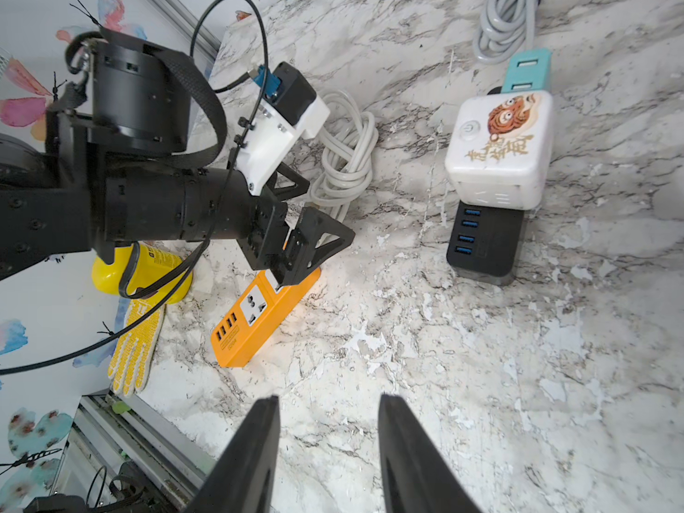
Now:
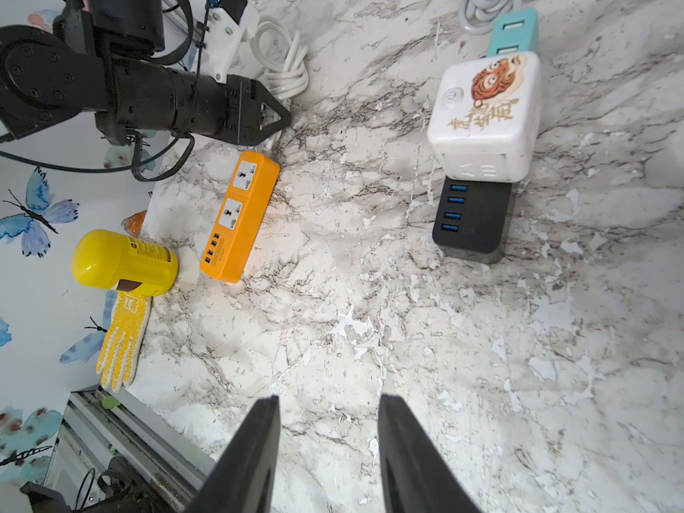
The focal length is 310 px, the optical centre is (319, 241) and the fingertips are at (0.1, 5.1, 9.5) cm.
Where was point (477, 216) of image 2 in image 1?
[490, 240]
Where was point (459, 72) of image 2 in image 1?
[475, 106]
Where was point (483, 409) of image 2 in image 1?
[494, 427]
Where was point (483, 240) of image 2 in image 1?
[496, 263]
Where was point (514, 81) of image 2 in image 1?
[529, 119]
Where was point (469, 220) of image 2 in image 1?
[482, 244]
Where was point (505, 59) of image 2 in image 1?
[520, 97]
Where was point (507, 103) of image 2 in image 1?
[522, 138]
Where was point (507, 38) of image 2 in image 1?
[522, 75]
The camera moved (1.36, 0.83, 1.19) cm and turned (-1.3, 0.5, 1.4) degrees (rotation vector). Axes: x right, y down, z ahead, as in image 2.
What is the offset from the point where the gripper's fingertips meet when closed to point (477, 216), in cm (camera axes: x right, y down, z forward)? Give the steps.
Same point in image 1: (490, 240)
Lens distortion: small, but non-square pixels can throw off triangulation
Depth by eye: about 23.5 cm
Right of the camera = (x - centre x) * depth / focal length = (477 - 319) * 23.5 / 310 = 12.0 cm
Down from the camera = (y - centre y) * depth / focal length = (216 - 241) * 23.5 / 310 = -1.9 cm
From the fingertips = (right, down, depth) - fingertips = (12.0, -1.9, 23.5) - (0.1, 5.1, 9.5) = (11.9, -7.0, 14.0) cm
If I closed now, would that point be between the fingertips? no
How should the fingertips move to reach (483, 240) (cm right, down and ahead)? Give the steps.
Same point in image 1: (496, 263)
Lens distortion: small, but non-square pixels can throw off triangulation
Depth by eye: about 22.9 cm
Right of the camera = (x - centre x) * depth / focal length = (483 - 319) * 22.9 / 310 = 12.1 cm
Down from the camera = (y - centre y) * depth / focal length = (240 - 241) * 22.9 / 310 = -0.1 cm
From the fingertips = (right, down, depth) - fingertips = (12.1, -0.1, 22.9) - (0.1, 5.1, 9.5) = (12.0, -5.2, 13.4) cm
If I closed now, would that point be between the fingertips? no
